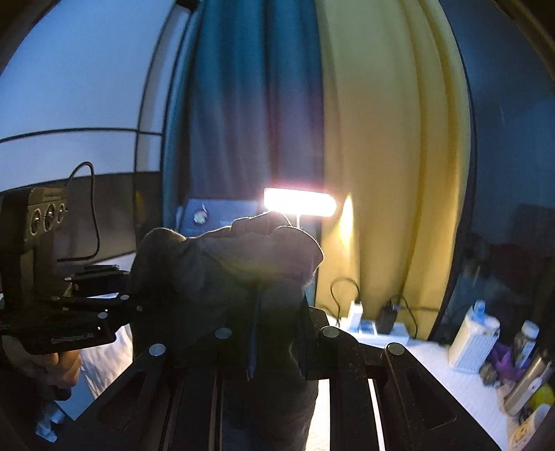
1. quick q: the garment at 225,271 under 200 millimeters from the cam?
Yes.
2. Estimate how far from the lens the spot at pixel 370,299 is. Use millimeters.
About 498 millimeters.
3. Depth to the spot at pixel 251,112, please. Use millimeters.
About 505 millimeters.
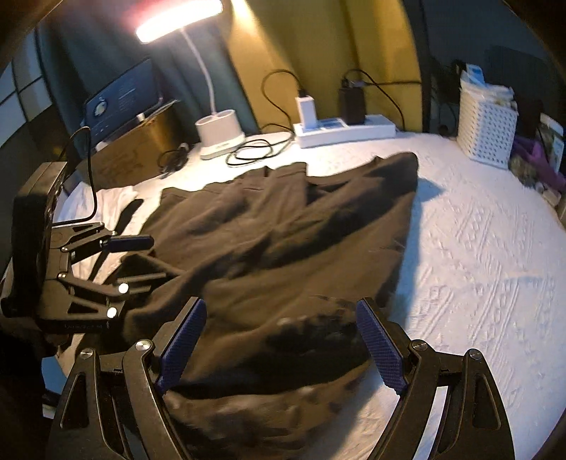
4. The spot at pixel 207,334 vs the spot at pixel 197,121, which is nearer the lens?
The spot at pixel 207,334.
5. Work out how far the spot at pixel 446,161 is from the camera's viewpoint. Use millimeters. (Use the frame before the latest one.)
About 304 millimeters.
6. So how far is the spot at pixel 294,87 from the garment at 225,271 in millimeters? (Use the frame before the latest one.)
About 469 millimeters.
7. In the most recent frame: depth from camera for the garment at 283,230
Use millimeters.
About 189 millimeters.
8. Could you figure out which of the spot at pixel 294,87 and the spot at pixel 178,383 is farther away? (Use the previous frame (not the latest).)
The spot at pixel 294,87.
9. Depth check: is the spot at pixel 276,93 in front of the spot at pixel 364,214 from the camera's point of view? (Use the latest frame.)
No.
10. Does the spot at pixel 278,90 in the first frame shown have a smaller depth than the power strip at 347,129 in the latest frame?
No.
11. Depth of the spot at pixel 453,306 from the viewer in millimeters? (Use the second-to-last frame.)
About 369 millimeters.
